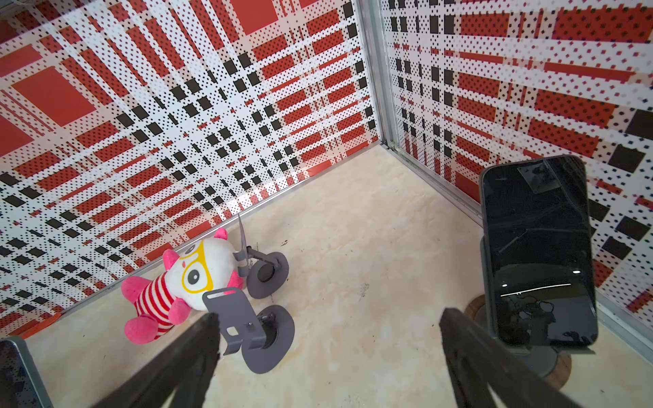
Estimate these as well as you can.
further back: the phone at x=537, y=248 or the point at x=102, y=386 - the point at x=102, y=386
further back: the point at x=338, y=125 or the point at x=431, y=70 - the point at x=338, y=125
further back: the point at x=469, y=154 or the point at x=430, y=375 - the point at x=469, y=154
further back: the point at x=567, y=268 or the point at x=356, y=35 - the point at x=356, y=35
